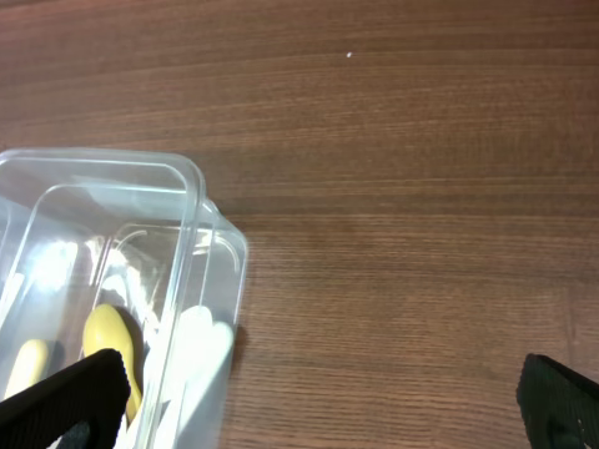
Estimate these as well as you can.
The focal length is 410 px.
how much deeper in the frame is the point at (221, 250) than the point at (386, 392)
Use millimetres. -> 49 mm.
Could you estimate how far the point at (572, 145) is from the camera? Use millimetres. -> 251 mm.
Depth of the point at (427, 132) from the viewer? Use millimetres. -> 277 mm.
distance camera the point at (590, 427)
Use millimetres. -> 68 mm.
Estimate how far from the lens the point at (585, 318) is. Use millimetres. -> 222 mm.
What distance is the point at (428, 294) from the camera at? Use millimetres. -> 246 mm.
Quick check: how far is the point at (386, 392) from the point at (572, 145)? Use millimetres. -> 197 mm.
